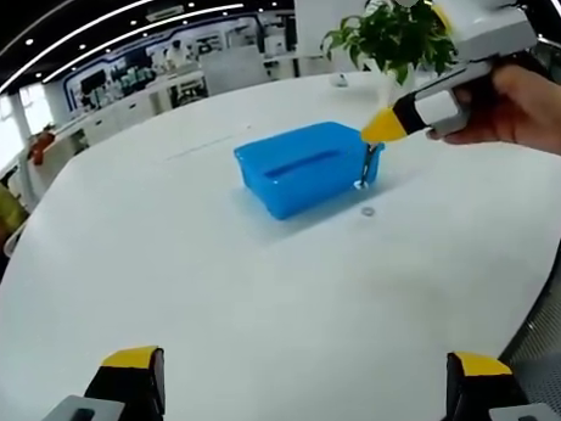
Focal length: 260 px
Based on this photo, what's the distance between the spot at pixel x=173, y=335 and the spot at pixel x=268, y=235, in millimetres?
Roughly 143 mm.
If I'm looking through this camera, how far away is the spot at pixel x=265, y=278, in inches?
Roughly 9.1 in.
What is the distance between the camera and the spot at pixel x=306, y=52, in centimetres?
Roughly 277.4 cm.
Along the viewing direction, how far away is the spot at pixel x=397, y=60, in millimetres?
Roughly 550 mm.
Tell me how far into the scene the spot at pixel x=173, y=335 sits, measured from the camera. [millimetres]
Roughly 194 mm.
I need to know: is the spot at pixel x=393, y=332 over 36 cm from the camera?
Nope.
